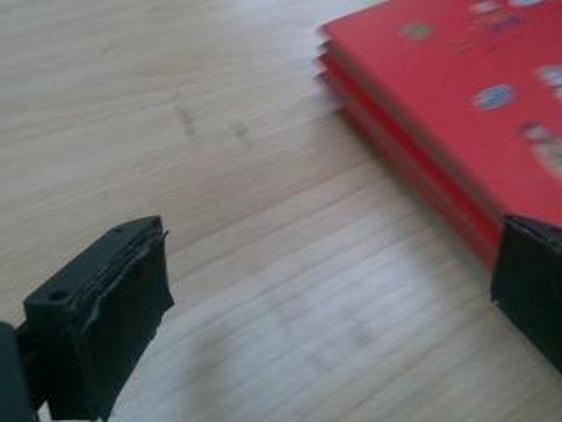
(1) Compare the depth of pixel (132, 160) and pixel (466, 338). Which is farther?
Solution: Pixel (132, 160).
(2) How far off is pixel (276, 389) from whoever took this picture?
Solution: 118 millimetres.
(3) Pixel (511, 164) — depth?
Solution: 121 millimetres.
